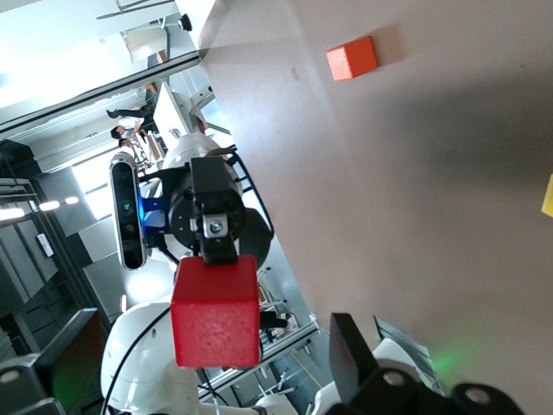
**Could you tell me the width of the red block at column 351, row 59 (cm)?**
That'd be about 4.8 cm.

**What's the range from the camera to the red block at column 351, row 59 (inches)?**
Its depth is about 22.4 in.

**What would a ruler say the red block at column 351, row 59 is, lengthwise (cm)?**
I'd guess 6.8 cm.

